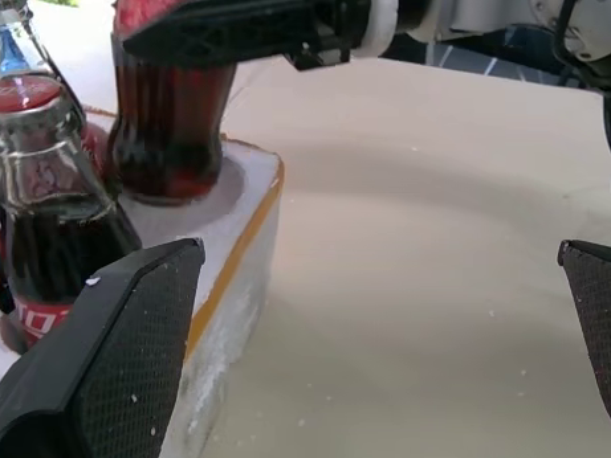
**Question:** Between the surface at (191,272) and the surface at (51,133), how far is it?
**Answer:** About 92 millimeters.

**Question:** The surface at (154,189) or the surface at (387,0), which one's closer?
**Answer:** The surface at (387,0).

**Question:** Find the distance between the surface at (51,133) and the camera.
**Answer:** About 161 millimeters.

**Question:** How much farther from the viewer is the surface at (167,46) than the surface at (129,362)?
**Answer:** About 131 millimeters.

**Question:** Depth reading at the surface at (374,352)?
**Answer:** About 307 millimeters.

